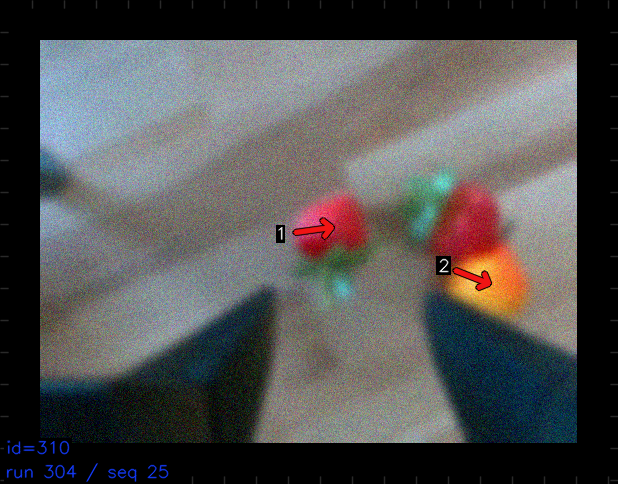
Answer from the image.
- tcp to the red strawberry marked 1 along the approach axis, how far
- About 41 millimetres.
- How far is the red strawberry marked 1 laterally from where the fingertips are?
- 4 millimetres left.
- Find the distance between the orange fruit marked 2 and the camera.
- About 143 millimetres.
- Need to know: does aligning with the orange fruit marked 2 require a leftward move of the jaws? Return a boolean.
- False
